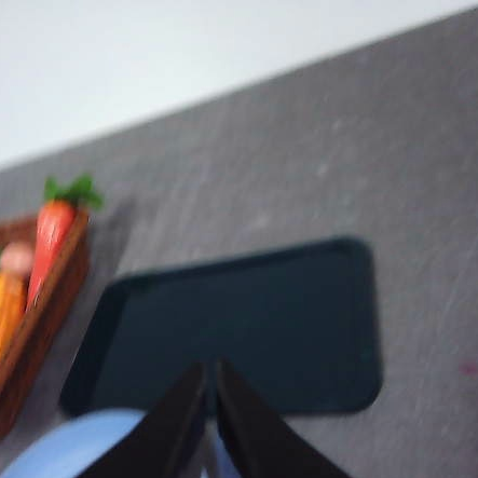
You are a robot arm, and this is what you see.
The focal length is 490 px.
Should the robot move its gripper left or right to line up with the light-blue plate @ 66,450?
Left
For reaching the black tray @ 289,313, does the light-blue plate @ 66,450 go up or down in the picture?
Up
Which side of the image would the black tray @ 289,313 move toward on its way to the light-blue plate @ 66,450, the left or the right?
Left
